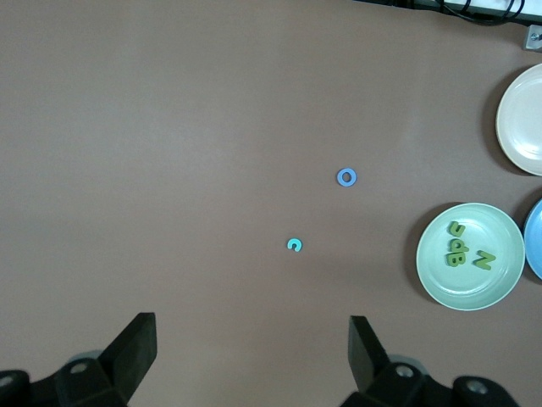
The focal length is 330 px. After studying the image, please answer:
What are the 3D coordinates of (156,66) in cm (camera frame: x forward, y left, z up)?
(57.6, 20.7, 24.8)

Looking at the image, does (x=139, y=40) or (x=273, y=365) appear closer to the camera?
(x=139, y=40)

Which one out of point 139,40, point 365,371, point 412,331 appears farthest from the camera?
point 412,331

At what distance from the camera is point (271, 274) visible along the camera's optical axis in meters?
0.610

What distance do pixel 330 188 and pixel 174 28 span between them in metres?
0.396

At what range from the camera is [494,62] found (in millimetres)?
582

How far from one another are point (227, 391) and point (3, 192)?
55.5 centimetres

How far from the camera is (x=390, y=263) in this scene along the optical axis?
0.611 m

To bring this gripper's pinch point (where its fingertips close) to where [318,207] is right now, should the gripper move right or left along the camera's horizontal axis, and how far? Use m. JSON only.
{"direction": "right", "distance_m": 0.091}

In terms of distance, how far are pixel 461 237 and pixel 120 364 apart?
2.055 feet

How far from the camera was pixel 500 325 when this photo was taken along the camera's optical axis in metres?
0.622

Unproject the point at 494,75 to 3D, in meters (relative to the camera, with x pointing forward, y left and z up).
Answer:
(0.584, -0.397, 0.236)

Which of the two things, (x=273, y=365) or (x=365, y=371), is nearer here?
(x=365, y=371)

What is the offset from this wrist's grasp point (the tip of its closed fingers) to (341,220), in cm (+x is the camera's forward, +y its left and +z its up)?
(43.9, -13.5, 3.7)

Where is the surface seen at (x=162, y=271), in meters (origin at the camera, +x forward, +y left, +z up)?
(0.607, 0.207, -0.120)

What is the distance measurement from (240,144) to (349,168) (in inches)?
7.94

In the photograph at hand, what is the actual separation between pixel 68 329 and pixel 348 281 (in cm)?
53.6

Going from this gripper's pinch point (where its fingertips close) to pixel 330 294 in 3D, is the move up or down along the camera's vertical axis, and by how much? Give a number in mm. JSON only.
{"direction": "down", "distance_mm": 101}

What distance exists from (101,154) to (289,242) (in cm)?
37.5

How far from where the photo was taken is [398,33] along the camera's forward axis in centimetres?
57.7

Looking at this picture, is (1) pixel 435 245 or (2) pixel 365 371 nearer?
(2) pixel 365 371

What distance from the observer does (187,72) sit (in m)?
0.578

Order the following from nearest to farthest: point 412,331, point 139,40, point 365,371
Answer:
point 365,371
point 139,40
point 412,331

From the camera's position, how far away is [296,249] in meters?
0.602

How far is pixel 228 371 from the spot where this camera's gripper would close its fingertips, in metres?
0.530

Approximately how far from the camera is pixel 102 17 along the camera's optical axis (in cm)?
56.9

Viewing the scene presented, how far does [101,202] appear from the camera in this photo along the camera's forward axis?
1.952 ft
